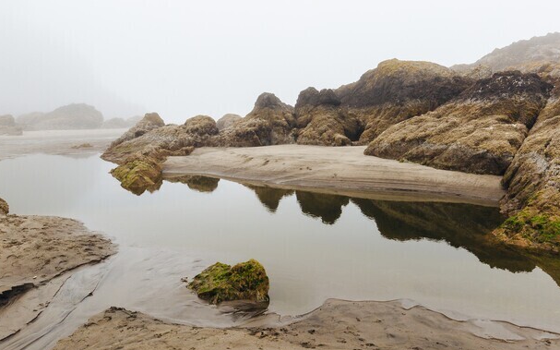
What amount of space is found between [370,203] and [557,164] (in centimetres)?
930

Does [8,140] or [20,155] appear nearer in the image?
[20,155]

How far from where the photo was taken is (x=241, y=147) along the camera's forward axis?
40.6m

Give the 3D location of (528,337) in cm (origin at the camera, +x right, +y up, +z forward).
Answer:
(529, -343, 656)

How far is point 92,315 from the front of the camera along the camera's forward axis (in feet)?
26.5

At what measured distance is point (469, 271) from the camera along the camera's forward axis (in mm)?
9826

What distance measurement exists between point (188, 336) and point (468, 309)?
652 cm

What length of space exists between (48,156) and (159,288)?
155 ft

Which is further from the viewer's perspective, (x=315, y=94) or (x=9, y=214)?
(x=315, y=94)

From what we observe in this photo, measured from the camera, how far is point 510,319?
7304 millimetres

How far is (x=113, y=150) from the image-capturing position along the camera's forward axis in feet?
153

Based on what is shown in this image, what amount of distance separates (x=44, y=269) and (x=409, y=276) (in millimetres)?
10791

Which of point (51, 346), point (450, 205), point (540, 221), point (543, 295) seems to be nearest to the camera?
point (51, 346)

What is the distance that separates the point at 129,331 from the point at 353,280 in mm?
5817

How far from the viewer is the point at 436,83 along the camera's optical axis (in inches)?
1266

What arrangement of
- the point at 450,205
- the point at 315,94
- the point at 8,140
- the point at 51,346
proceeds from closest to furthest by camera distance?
1. the point at 51,346
2. the point at 450,205
3. the point at 315,94
4. the point at 8,140

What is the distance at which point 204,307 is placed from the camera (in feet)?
27.0

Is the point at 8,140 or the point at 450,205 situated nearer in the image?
the point at 450,205

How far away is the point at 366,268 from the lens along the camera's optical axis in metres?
10.3

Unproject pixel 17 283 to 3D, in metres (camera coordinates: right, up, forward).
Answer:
(-6.76, -2.80, 9.18)

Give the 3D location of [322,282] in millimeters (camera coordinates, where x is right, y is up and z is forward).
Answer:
(1307, -3095, 9477)

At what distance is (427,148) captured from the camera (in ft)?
79.8

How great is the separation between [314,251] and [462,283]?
489 centimetres
